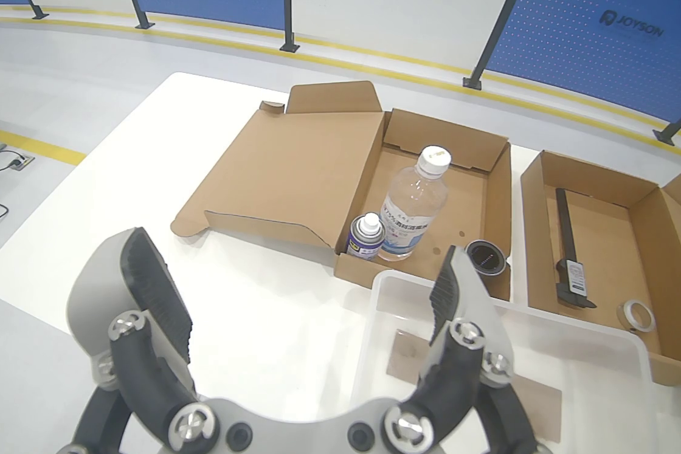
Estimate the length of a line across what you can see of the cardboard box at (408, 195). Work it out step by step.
Physical size ~ 48.2 cm
Endpoints: (230, 146), (510, 223)
Apparent size = sqrt((510 - 230)**2 + (223 - 146)**2) = 290 px
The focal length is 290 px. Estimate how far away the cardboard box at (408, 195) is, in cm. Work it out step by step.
Distance = focal length * physical size / apparent size = 290 * 48.2 / 290 = 48.2 cm
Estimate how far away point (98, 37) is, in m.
2.530
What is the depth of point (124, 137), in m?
0.583
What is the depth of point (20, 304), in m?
0.399
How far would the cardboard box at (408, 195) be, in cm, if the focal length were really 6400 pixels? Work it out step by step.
Distance = focal length * physical size / apparent size = 6400 * 48.2 / 290 = 1063.7 cm
